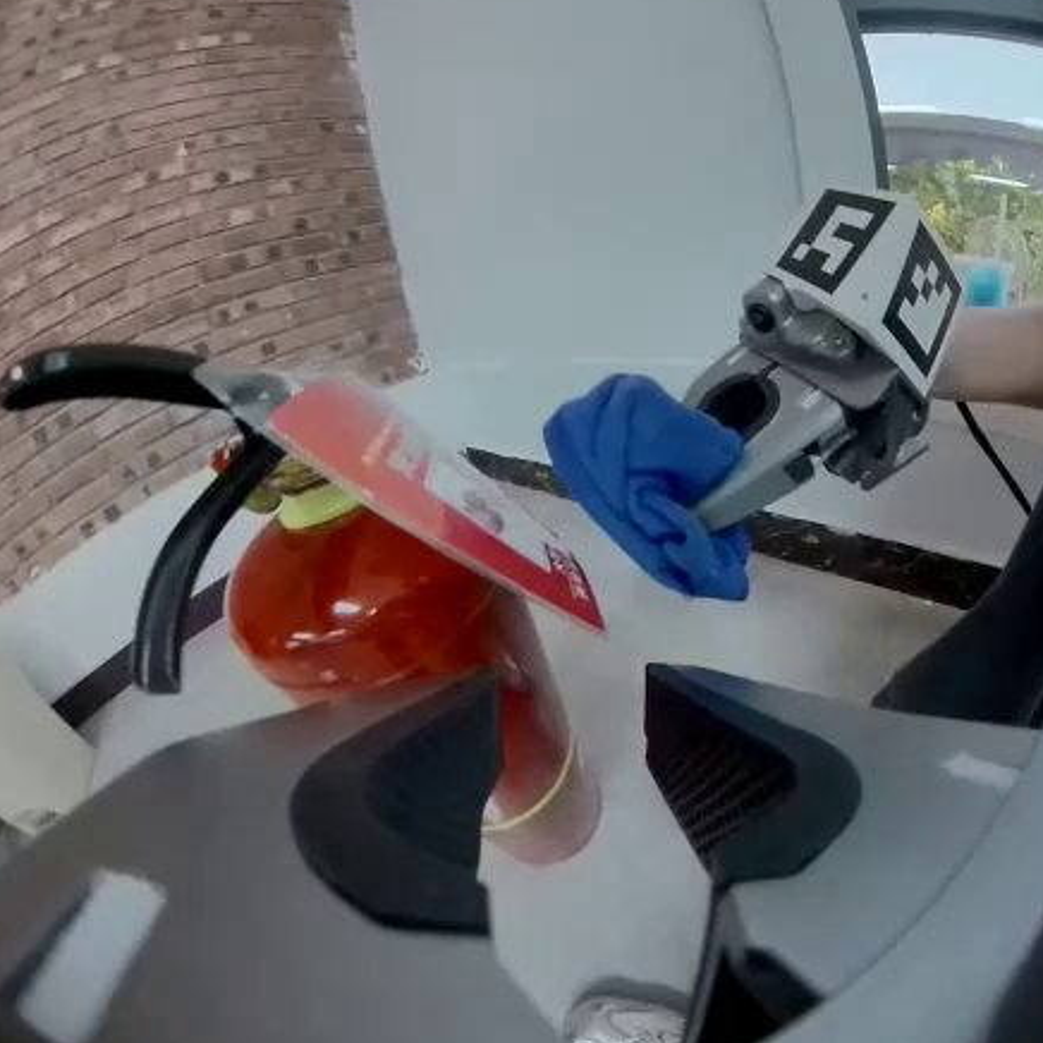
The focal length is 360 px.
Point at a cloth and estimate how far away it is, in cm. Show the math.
Pixel: (632, 455)
Edges: (614, 540), (726, 428)
Size in the image = sqrt((726 - 614)^2 + (540 - 428)^2) = 158 px
Physical size ≈ 7.3 cm
Depth = focal length * physical size / size in the image = 360 * 7.3 / 158 = 16.6 cm
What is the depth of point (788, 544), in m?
0.579
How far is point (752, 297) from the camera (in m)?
0.163
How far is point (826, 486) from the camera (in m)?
0.496
